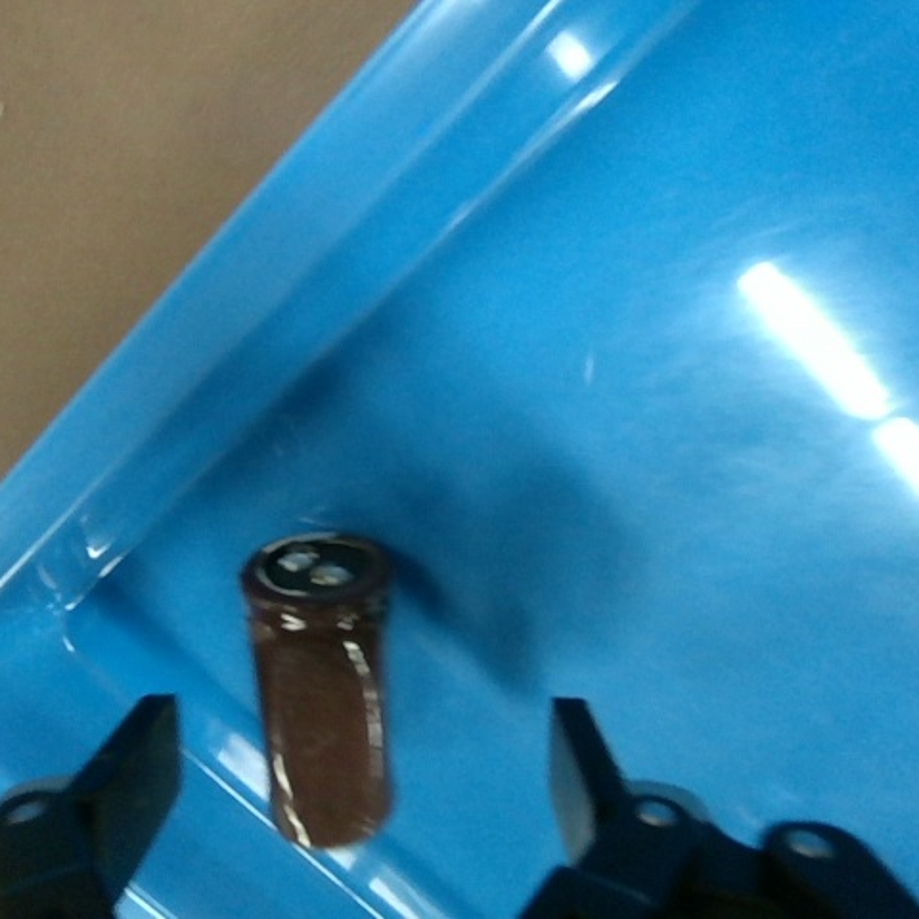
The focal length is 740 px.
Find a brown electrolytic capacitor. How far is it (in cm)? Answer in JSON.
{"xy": [320, 707], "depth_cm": 14.4}
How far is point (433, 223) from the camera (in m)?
0.130
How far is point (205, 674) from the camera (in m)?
0.177
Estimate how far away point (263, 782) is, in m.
0.184
